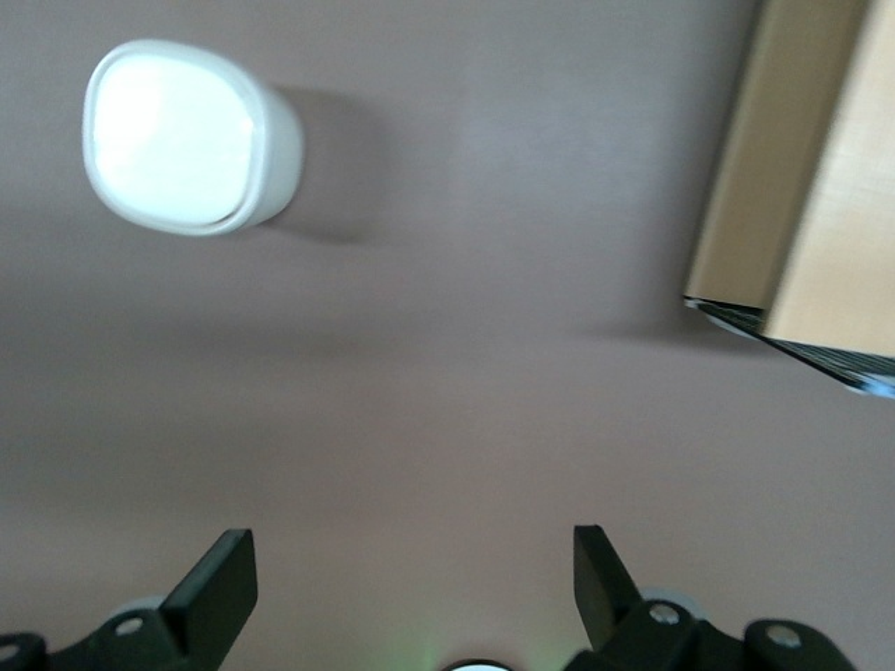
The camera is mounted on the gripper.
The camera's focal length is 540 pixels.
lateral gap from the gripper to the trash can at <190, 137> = 18.2 centimetres left
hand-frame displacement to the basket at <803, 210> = 26.1 centimetres right, 11.4 centimetres up, 24.9 centimetres forward
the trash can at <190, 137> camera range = 38.6 centimetres
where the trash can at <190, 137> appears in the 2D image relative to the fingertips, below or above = Above
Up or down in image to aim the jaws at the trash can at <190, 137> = Up
